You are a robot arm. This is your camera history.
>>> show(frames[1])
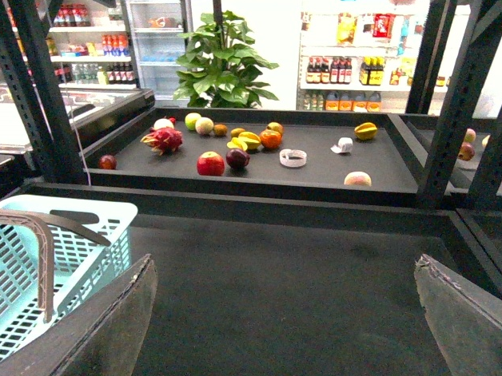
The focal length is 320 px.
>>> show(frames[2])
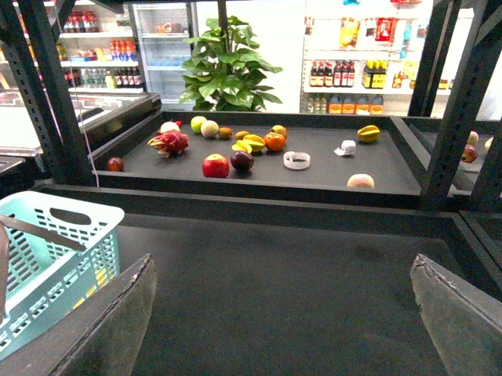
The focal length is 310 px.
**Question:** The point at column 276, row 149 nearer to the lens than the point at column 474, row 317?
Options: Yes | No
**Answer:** No

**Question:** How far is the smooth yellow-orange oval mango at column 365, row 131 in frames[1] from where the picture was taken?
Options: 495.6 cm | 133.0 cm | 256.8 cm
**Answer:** 133.0 cm

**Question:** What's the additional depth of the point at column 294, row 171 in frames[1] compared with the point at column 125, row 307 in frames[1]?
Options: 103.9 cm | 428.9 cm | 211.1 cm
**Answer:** 103.9 cm

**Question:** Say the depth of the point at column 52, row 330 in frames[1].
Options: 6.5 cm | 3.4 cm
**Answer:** 6.5 cm

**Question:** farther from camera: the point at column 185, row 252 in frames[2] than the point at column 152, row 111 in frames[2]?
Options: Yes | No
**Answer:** No

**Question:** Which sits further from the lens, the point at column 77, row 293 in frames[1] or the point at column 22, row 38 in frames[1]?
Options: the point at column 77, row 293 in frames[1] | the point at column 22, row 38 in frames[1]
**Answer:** the point at column 22, row 38 in frames[1]

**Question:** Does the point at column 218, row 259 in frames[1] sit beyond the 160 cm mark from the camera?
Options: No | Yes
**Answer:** No

